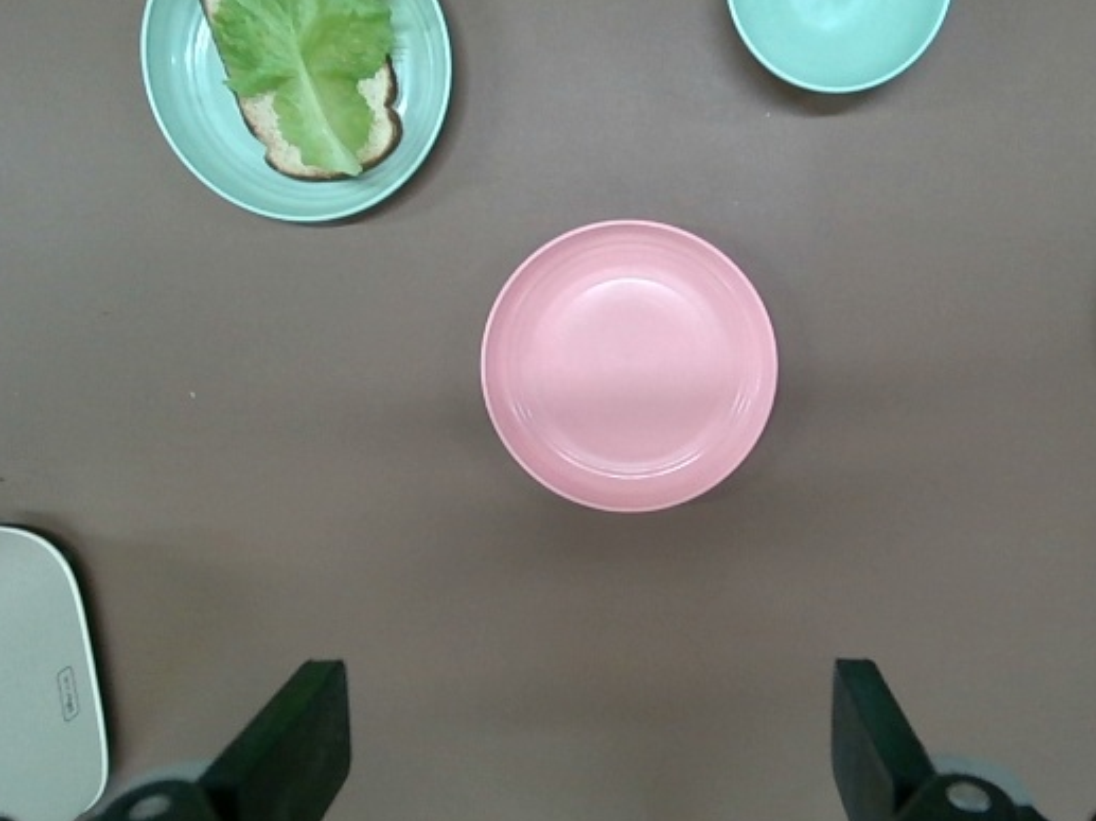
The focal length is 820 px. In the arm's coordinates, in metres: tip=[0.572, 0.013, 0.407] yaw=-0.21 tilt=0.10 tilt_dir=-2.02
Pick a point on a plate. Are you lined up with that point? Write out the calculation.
Plate: at (630, 363)
Going straight down, the gripper lands at: (645, 344)
Error right in the image ~ -0.010 m
Error up in the image ~ -0.013 m
Image right, in the arm's axes = (cos(yaw), sin(yaw)) = (cos(-0.21), sin(-0.21)) = (0.978, -0.208)
Image up, in the arm's axes = (-sin(yaw), cos(yaw)) = (0.208, 0.978)
Move = error right * image right + error up * image up = -0.010 * (0.978, -0.208) + (-0.013) * (0.208, 0.978) = (-0.012, -0.011) m
Goal = tip + move = (0.572, 0.013) + (-0.012, -0.011) = (0.560, 0.002) m
Length of the move = sqrt((-0.012)**2 + (-0.011)**2) = 0.016 m
Lined up (within 0.02 m)? 0.016 < 0.02, so yes
